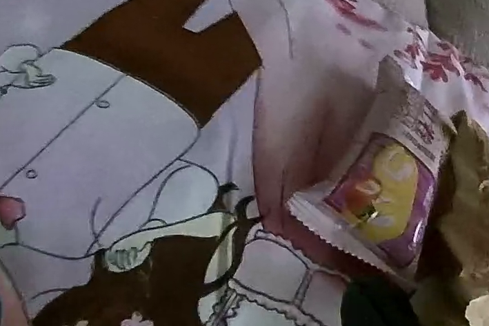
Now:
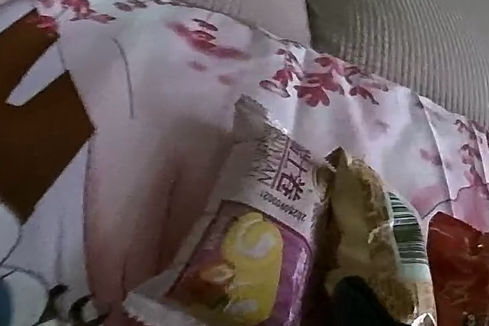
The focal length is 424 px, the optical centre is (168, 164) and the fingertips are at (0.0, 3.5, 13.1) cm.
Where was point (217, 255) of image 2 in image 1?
[369, 172]
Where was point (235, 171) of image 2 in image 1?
[381, 112]
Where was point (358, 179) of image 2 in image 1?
[475, 138]
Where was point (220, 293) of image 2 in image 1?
[368, 204]
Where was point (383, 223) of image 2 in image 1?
out of view
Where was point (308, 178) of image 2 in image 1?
[437, 130]
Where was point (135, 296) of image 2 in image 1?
[296, 198]
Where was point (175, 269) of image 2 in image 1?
[332, 180]
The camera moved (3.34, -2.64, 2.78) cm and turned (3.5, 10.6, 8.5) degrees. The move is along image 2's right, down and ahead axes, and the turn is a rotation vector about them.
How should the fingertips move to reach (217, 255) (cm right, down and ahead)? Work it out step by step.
In image 1: (369, 172)
Lens distortion: large, but it has little effect on this depth
Without the rotation = (369, 172) rotated by (-3.5, -10.6, -8.5) degrees = (281, 174)
Shift in y = 174 - 255 = -81 px
Pixels from centre = 174 - 164 = 10 px
Depth = (focal length * move down - pixels from centre * move ahead) / shift = (424 * (-2.64) - 10 * 2.78) / (-81) = (-1119.36 - 27.8) / (-81) = -1147.16 / (-81) = 14.2 cm
Right of the camera = (x - centre x) * depth / focal length = (217 - 168) * 14.2 / 424 = 1.6 cm
Down from the camera = (y - centre y) * depth / focal length = (255 - 164) * 14.2 / 424 = 3.0 cm
From the fingertips = (right, down, depth) - fingertips = (1.6, 3.0, 14.2) - (0.0, 3.5, 13.1) = (1.6, -0.5, 1.1) cm
Would closing now pinch that exact spot? maybe
